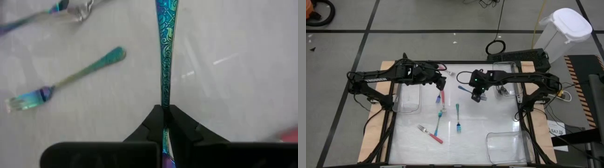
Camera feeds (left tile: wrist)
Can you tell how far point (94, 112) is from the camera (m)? 0.227 m
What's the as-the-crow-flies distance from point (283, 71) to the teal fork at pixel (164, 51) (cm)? 17.3 cm
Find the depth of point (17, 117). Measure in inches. 10.2 in
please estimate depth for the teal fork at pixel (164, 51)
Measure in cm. 9.3 cm
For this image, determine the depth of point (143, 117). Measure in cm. 21.0 cm
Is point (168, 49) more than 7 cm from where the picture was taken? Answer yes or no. Yes
